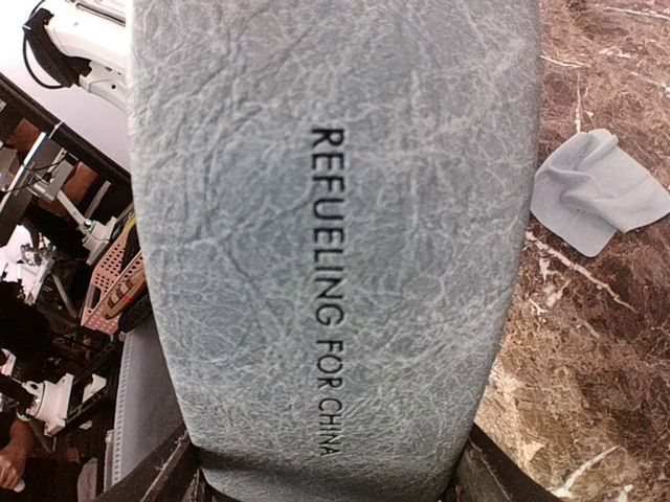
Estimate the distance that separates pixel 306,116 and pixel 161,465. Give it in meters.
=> roughly 0.076 meters
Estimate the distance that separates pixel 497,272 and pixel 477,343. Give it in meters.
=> roughly 0.014 meters
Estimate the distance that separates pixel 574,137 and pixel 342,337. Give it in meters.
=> roughly 0.332 meters
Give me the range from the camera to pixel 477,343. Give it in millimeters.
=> Maybe 61 millimeters.
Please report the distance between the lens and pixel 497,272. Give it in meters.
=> Around 0.056 meters.
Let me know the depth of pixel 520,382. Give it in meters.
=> I'd say 0.226 meters.
